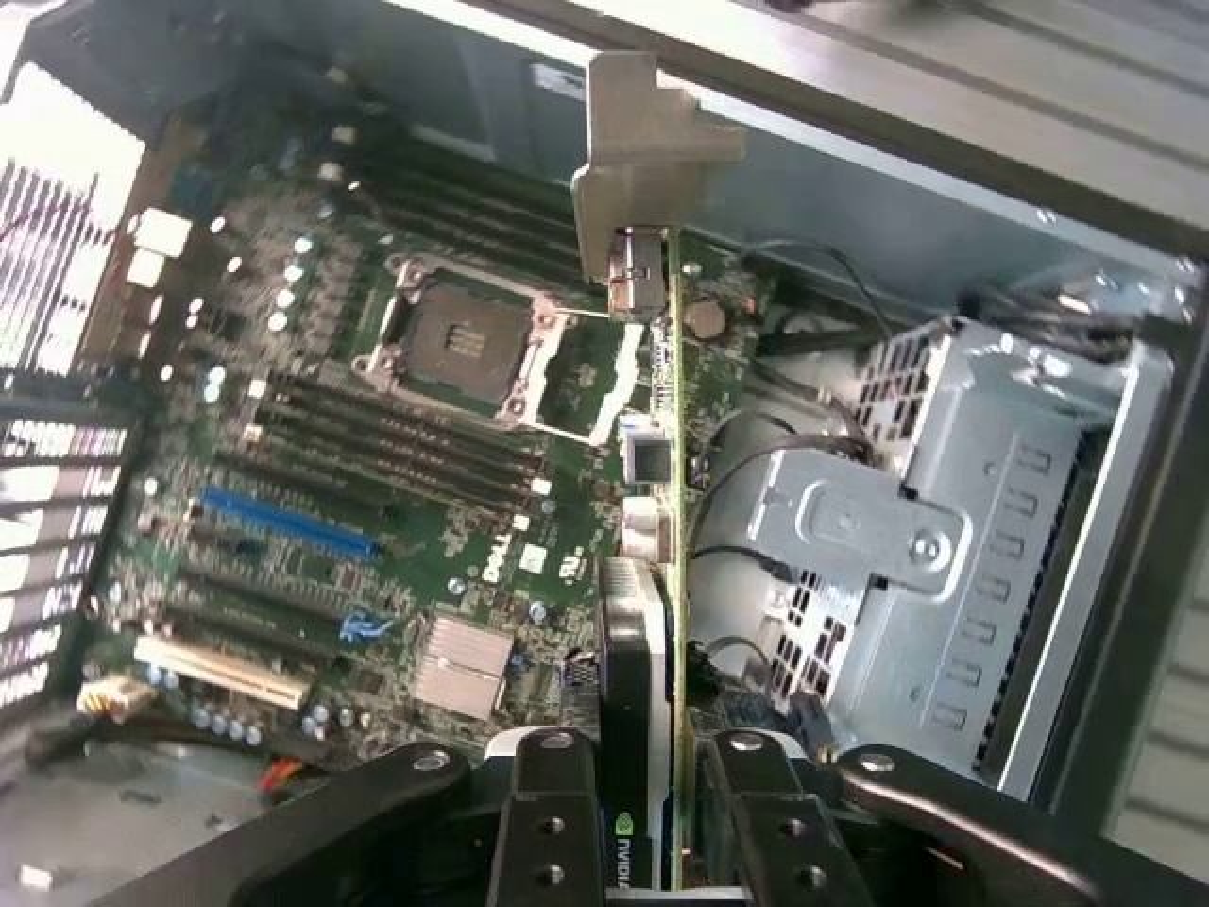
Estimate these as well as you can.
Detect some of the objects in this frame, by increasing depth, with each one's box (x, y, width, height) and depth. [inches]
1. black cable: [958, 283, 181, 80], 11.1 in
2. black cable: [686, 435, 183, 117], 12.9 in
3. green computer motherboard: [87, 93, 669, 665], 15.0 in
4. black cable: [750, 361, 117, 81], 15.9 in

